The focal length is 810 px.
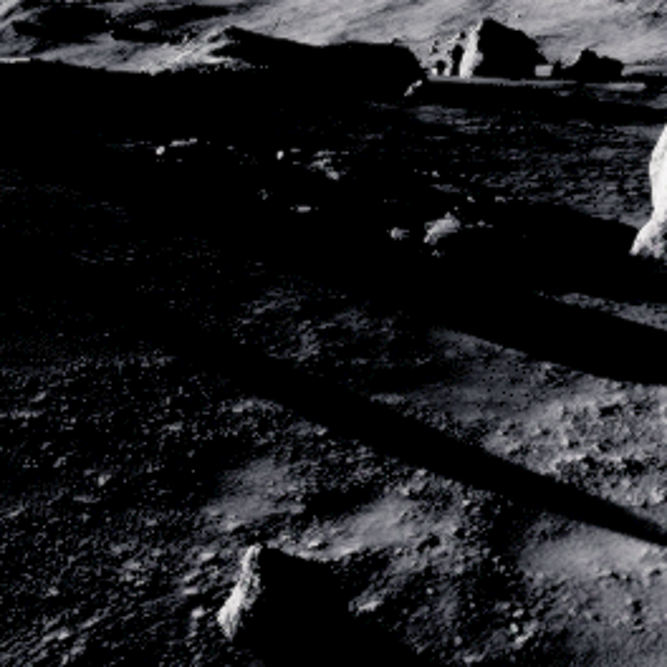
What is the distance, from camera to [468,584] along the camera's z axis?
4596 millimetres

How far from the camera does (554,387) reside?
7.89m

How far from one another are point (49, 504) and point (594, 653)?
11.0 ft

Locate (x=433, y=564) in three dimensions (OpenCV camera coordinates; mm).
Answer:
(603, 1424, 4777)

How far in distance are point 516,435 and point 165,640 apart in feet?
12.2

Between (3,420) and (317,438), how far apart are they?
237 cm

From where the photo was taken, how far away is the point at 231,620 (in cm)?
392

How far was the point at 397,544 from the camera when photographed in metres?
4.97

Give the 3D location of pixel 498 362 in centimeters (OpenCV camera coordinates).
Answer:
(167, 36, 835)

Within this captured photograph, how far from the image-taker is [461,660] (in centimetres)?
398

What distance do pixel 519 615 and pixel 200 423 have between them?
2.99 m

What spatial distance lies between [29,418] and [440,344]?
4.36 m

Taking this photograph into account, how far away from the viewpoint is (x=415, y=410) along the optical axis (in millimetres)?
7026

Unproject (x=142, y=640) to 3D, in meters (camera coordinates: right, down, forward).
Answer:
(-0.99, 1.60, 3.95)

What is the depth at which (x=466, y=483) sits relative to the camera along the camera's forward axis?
584cm

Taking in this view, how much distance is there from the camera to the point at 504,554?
16.2 feet

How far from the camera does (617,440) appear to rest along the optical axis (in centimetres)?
676
